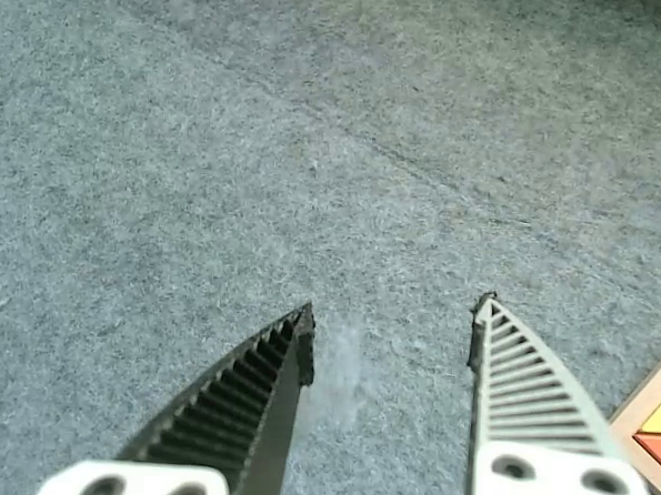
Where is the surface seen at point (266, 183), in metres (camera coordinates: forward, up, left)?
(0.296, 0.038, 0.038)

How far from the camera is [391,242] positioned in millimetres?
278

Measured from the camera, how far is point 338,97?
0.315m

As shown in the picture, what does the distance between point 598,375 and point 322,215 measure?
0.538ft

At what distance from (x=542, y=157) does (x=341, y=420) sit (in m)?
0.187

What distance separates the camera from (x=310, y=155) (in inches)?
11.85

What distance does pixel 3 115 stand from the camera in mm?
323

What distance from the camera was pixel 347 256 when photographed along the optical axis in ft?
0.906

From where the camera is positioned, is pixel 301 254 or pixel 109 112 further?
pixel 109 112

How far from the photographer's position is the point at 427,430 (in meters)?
0.242

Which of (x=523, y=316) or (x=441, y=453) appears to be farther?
(x=523, y=316)

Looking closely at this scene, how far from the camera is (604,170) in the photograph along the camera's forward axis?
11.27 inches

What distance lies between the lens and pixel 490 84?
31.2 centimetres

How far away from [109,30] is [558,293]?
0.329m

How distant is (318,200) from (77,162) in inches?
5.88

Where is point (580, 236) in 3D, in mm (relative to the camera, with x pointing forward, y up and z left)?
(273, 6, -137)

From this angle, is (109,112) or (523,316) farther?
(109,112)

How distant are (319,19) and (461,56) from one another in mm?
98

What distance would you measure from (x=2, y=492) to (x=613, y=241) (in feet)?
1.102

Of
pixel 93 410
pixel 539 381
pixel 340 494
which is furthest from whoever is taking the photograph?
pixel 93 410

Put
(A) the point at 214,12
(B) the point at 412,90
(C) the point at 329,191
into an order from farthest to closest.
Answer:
(A) the point at 214,12
(B) the point at 412,90
(C) the point at 329,191

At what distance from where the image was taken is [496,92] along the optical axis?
309 mm

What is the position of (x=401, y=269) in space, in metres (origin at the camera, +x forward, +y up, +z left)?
(0.272, -0.012, -0.039)
